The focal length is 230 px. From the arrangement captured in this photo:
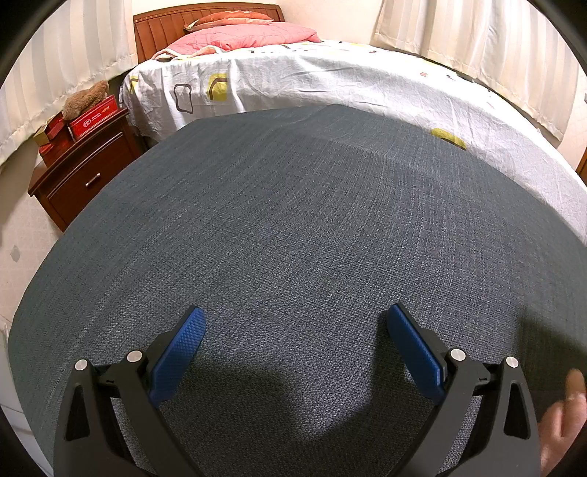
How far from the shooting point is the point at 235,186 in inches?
6.96

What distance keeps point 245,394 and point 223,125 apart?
296 millimetres

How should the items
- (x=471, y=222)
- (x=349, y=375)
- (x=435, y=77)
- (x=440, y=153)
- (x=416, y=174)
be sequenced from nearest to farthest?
(x=349, y=375), (x=471, y=222), (x=416, y=174), (x=440, y=153), (x=435, y=77)

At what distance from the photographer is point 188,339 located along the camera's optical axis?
3.47 inches

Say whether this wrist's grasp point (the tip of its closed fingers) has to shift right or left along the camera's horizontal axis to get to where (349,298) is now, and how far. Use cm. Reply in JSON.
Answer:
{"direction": "right", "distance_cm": 2.9}

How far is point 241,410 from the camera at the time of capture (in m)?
0.083

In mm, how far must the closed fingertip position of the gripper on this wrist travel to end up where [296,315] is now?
16

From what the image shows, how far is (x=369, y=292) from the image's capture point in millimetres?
121

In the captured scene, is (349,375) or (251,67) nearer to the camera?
(349,375)

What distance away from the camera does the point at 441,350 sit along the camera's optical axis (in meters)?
0.068

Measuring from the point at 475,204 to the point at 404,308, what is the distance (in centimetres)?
17.0

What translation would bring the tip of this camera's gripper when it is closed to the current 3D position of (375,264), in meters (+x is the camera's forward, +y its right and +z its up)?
(0.002, 0.049, 0.023)

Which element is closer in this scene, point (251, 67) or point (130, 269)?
point (130, 269)

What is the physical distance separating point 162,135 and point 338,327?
91.0cm

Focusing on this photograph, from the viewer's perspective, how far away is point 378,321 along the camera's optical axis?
11.1 centimetres

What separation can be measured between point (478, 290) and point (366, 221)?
0.101m

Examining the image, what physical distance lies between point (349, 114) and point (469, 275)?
290 mm

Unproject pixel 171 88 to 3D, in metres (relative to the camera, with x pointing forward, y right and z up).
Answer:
(0.512, -0.403, 0.508)

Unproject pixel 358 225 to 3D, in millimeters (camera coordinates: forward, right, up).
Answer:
(152, 43, 13)

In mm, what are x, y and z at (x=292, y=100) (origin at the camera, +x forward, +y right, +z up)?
(404, -8, 306)

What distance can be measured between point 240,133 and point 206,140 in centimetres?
4.2

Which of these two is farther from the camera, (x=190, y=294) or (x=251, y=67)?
(x=251, y=67)

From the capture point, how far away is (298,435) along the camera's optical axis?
76 millimetres

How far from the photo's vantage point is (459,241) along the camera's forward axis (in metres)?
0.144

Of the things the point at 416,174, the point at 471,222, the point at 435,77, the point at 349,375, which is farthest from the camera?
the point at 435,77

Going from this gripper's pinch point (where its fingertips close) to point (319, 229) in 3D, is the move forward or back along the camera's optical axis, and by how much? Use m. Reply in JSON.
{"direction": "forward", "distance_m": 0.019}

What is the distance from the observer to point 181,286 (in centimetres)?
12.2
